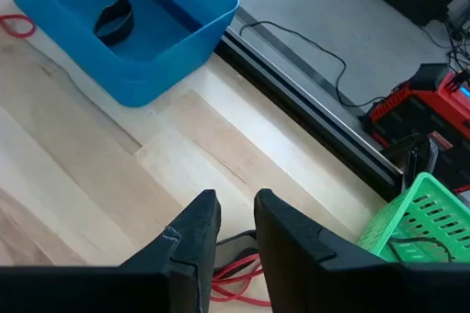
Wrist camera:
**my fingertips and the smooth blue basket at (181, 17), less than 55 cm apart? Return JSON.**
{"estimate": true}

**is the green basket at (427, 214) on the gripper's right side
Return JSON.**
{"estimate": true}

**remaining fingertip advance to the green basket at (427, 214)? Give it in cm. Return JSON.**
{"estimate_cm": 11.3}

